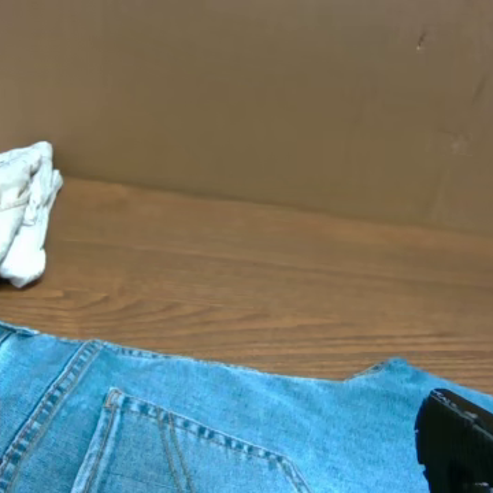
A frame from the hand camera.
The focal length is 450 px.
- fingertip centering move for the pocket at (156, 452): Left: 3.2 cm / down: 14.5 cm.
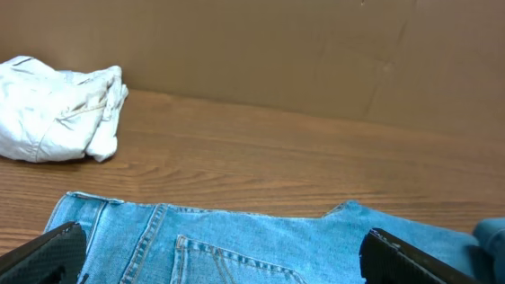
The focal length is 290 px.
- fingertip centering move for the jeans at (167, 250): Left: 5.4 cm / down: 14.1 cm.
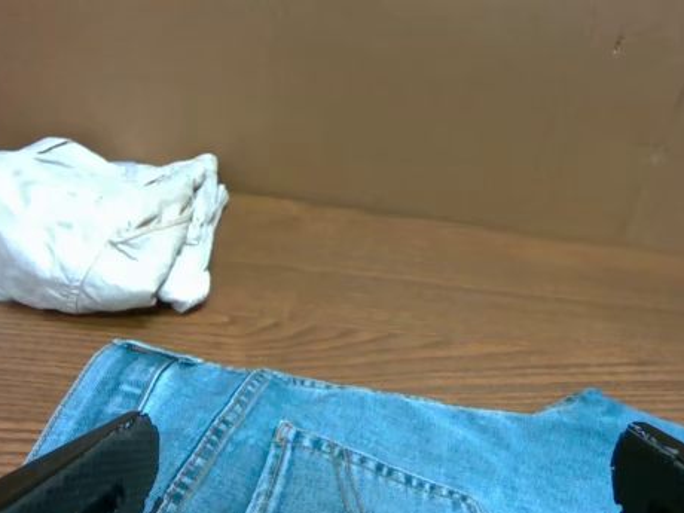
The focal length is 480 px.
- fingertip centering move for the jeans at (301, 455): Left: 5.1 cm / down: 14.2 cm.
